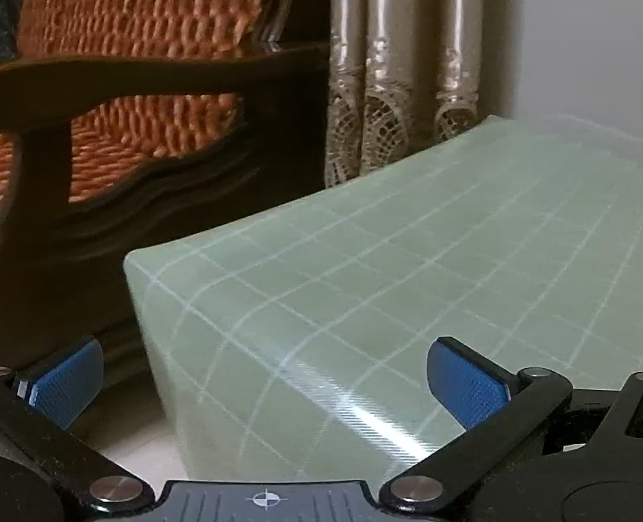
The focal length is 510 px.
Could you work out the distance between point (526,440) and the dark wooden bench at (131,66)?
Answer: 55.7 centimeters
For point (346,377) and the dark wooden bench at (131,66), whose distance to the camera is larger?
Answer: The dark wooden bench at (131,66)
What's the distance from my viewpoint to point (526,440)?
Answer: 7.8 centimeters
